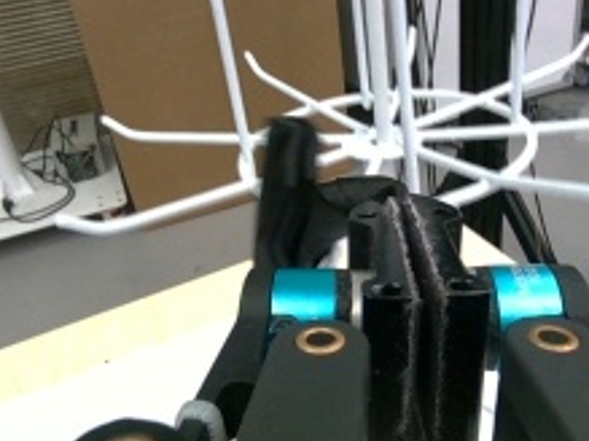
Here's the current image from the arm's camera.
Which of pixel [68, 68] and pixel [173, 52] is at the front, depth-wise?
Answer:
pixel [173, 52]
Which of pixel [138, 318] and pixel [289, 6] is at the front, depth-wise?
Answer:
pixel [138, 318]
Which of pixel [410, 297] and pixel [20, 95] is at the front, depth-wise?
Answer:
pixel [410, 297]
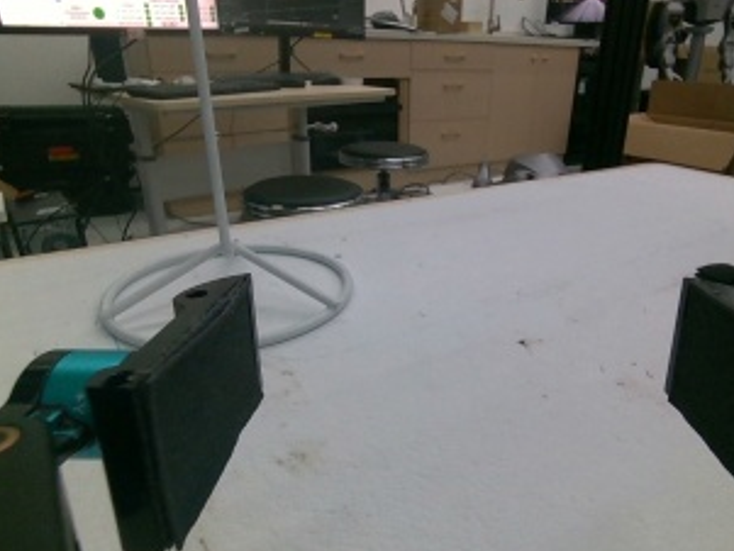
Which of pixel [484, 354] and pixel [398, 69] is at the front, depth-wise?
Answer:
pixel [484, 354]
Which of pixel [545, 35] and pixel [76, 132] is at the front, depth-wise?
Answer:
pixel [76, 132]
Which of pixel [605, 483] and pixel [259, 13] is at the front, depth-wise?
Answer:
pixel [605, 483]
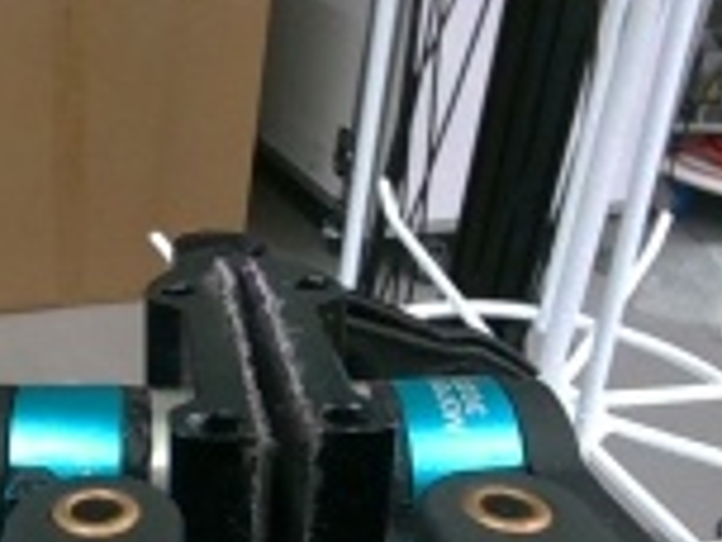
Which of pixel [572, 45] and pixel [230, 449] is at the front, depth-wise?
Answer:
pixel [230, 449]
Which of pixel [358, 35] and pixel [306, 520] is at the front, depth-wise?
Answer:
pixel [306, 520]
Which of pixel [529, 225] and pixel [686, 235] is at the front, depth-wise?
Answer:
pixel [529, 225]
